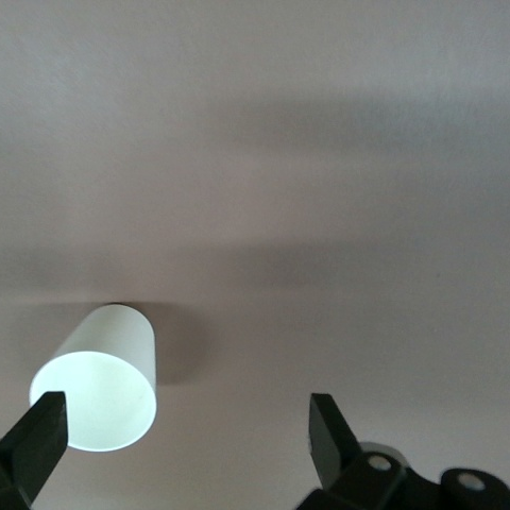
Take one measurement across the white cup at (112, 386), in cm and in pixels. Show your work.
Physical span ≈ 7.6 cm
Opposite edges: (66, 340), (150, 424)
Apparent span = √((150 - 66)² + (424 - 340)²) = 119 px
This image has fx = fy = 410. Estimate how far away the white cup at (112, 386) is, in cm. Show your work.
Distance = focal length · physical span / apparent span = 410 · 7.6 / 119 = 26.2 cm
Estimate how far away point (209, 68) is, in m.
0.263
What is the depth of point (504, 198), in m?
0.300
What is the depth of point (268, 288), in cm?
32.1
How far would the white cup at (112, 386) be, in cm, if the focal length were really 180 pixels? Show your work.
Distance = focal length · physical span / apparent span = 180 · 7.6 / 119 = 11.5 cm
